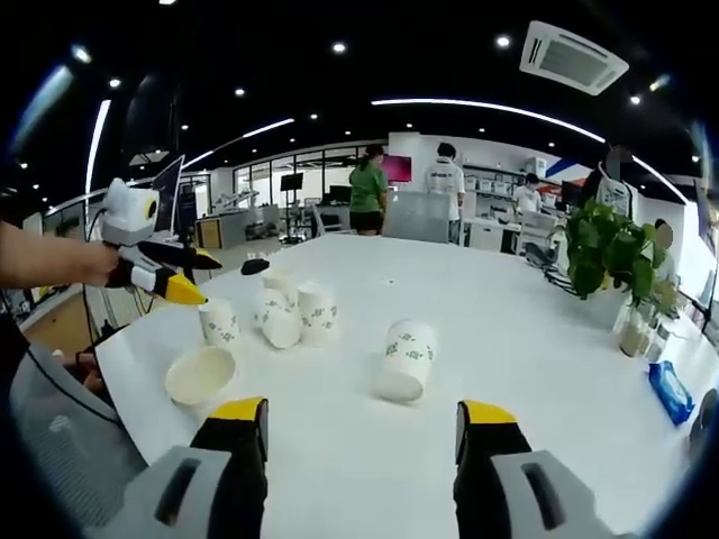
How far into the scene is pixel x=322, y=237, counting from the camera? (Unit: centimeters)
About 119.8 centimeters.
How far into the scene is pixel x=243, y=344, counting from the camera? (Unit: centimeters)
About 35.0 centimeters.
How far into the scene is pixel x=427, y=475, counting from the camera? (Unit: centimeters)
About 16.1 centimeters.
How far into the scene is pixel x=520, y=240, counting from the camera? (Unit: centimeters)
About 233.8 centimeters.
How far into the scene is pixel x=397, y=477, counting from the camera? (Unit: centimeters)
About 16.2 centimeters.
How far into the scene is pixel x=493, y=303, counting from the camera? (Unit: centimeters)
About 49.1 centimeters.
